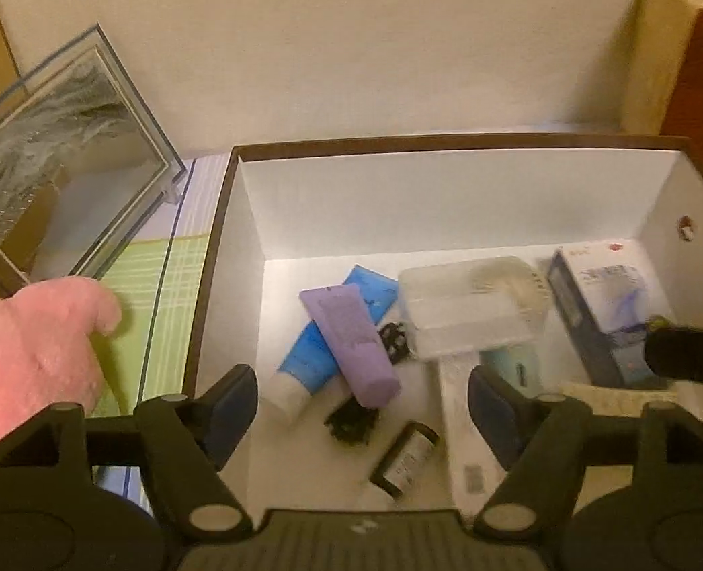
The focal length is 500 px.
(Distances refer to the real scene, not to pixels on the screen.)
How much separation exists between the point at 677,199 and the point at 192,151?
46.4cm

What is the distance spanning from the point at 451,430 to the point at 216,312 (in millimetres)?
147

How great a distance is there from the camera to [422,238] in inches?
15.38

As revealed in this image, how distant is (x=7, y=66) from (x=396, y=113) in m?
0.399

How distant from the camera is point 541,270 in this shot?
0.386 m

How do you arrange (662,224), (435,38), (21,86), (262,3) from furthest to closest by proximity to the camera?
1. (435,38)
2. (262,3)
3. (662,224)
4. (21,86)

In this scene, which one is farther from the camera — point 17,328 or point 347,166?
point 347,166

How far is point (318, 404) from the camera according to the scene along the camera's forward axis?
328 millimetres

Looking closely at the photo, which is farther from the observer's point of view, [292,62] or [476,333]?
[292,62]

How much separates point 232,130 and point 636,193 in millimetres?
388

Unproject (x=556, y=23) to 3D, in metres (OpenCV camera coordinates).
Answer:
(0.204, -0.259, 0.420)

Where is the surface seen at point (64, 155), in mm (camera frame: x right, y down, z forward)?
(-236, -103, 353)

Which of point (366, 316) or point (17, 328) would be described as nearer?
point (17, 328)

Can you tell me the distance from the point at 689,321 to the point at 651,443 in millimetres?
334

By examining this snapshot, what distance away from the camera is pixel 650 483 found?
6.2 centimetres

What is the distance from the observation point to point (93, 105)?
0.371 m

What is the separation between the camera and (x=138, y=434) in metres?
0.086

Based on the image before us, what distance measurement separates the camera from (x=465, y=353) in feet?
0.997

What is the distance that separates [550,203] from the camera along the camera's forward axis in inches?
14.22

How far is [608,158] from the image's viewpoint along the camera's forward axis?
1.063 ft

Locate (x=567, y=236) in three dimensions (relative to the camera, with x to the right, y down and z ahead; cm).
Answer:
(18.1, -4.0, 39.2)

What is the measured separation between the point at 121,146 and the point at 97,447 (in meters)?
0.389

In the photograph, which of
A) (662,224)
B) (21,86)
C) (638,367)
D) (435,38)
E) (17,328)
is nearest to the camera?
(17,328)
